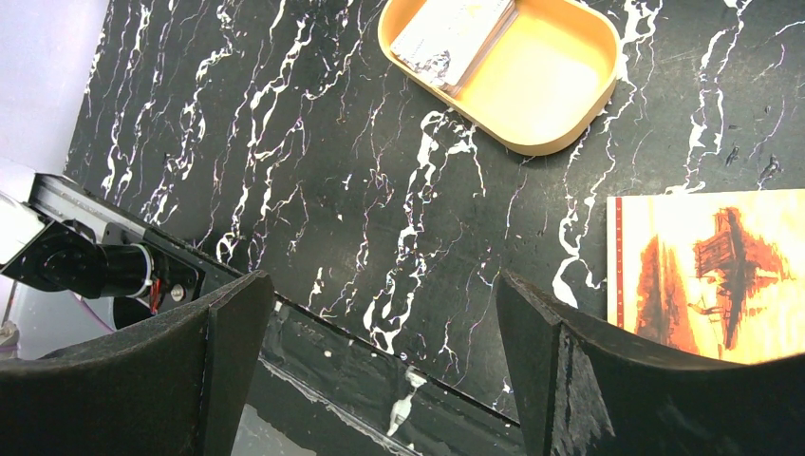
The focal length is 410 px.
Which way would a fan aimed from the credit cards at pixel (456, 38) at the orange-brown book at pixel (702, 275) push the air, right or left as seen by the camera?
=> right
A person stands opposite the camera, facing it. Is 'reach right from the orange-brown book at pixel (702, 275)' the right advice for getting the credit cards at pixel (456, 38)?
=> yes
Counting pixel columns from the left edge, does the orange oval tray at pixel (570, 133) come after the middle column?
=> yes
